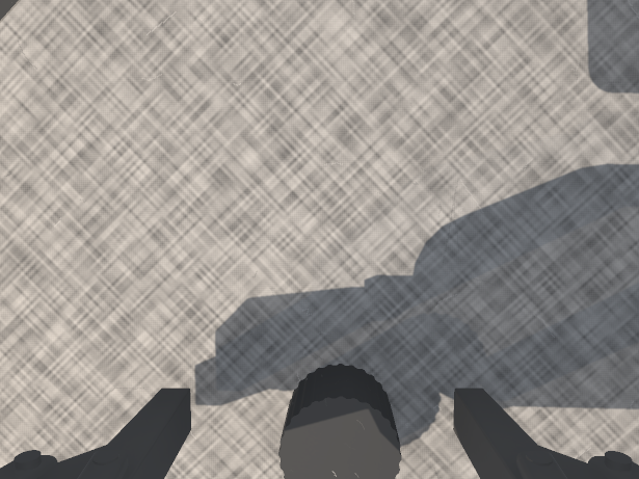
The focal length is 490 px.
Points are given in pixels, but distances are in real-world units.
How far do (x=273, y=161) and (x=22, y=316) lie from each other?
0.088m

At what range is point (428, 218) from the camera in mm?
138

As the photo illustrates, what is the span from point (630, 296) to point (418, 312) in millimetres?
60

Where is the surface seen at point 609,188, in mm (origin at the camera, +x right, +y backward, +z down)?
(81, -136, -14)

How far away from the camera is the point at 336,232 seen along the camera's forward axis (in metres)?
0.140

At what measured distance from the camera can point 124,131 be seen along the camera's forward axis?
140mm

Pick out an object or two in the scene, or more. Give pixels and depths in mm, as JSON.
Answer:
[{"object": "cap", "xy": [340, 433], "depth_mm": 121}]

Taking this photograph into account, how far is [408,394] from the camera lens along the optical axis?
14.3 cm

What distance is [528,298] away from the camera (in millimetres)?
139

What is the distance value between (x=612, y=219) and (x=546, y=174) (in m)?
0.023

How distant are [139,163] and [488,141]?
99mm

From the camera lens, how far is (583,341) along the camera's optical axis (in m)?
0.140

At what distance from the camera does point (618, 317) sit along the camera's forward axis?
139 mm

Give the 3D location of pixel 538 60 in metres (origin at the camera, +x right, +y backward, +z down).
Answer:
(0.060, -0.133, -0.049)

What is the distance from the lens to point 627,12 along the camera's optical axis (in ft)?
0.431
